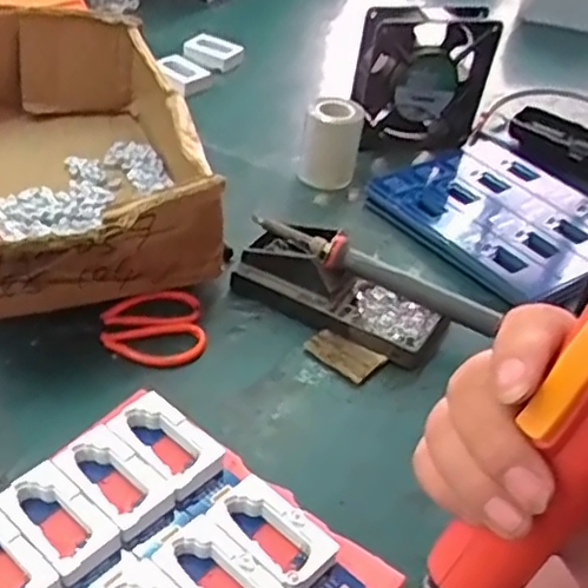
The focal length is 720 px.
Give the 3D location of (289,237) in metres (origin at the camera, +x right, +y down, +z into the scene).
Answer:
(-0.006, -0.039, 0.573)

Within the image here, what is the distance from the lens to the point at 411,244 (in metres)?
0.652

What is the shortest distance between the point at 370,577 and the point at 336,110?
0.430 m

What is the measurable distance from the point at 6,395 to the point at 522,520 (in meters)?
0.363

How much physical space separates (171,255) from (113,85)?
0.799 ft

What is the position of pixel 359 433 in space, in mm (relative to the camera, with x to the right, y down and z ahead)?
(44, 95, 485)

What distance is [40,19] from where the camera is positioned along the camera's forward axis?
25.50 inches

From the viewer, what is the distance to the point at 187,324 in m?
0.539

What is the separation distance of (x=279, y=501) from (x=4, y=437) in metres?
0.192

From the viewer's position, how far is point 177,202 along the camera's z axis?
50.5 centimetres

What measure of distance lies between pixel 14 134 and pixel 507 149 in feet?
1.530

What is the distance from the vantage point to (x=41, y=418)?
1.529ft

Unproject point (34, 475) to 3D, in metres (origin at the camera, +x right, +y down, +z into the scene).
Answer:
(-0.151, 0.105, 0.396)

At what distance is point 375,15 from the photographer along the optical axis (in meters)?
0.734

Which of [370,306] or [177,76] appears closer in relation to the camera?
[370,306]

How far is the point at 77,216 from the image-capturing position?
601mm

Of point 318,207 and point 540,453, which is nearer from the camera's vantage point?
point 540,453

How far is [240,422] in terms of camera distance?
47.7 centimetres

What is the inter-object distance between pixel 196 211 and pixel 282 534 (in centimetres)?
23.5

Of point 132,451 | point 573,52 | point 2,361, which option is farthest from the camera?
point 573,52

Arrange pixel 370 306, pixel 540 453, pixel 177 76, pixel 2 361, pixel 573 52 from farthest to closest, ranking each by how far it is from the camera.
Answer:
pixel 573 52 → pixel 177 76 → pixel 370 306 → pixel 2 361 → pixel 540 453

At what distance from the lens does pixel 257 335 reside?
1.816 ft

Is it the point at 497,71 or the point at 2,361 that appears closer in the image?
the point at 2,361
